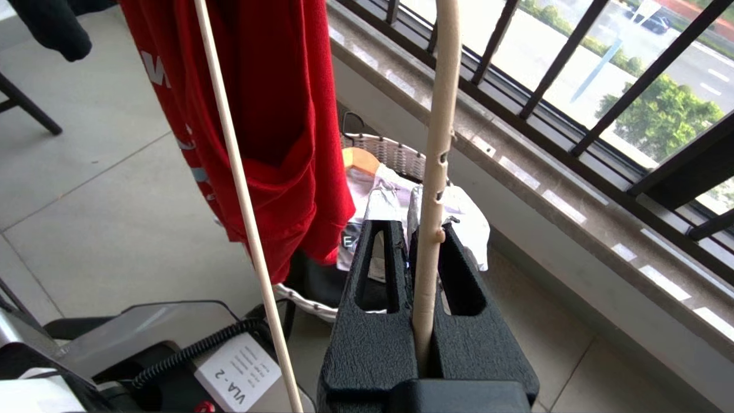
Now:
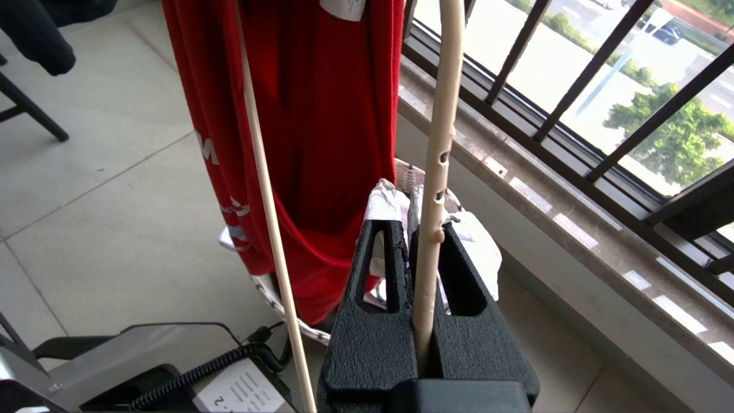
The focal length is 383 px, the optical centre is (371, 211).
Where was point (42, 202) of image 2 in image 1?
[37, 195]
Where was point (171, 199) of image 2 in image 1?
[166, 188]
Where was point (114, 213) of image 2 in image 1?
[110, 203]
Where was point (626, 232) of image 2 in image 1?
[611, 205]
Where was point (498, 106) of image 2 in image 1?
[484, 86]
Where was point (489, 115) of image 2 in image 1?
[475, 95]
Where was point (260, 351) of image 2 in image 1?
[258, 326]
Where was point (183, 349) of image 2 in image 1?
[183, 326]
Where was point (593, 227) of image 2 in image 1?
[579, 201]
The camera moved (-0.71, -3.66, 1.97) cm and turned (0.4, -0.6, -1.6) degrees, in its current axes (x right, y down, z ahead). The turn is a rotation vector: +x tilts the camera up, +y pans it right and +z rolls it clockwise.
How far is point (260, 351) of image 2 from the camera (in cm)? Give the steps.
Same point in image 1: (258, 326)
Lens distortion: small
Without the rotation = (258, 326) rotated by (-0.4, 0.6, 1.6) degrees = (259, 325)
Parallax in y = 325 - 351 = -26 px
Pixels from centre = 325 - 211 = 114 px
Depth = (focal length × move down - pixels from centre × move ahead) / parallax = (383 × (-3.66) - 114 × 1.97) / (-26) = (-1401.78 - 224.58) / (-26) = -1626.36 / (-26) = 62.6 cm
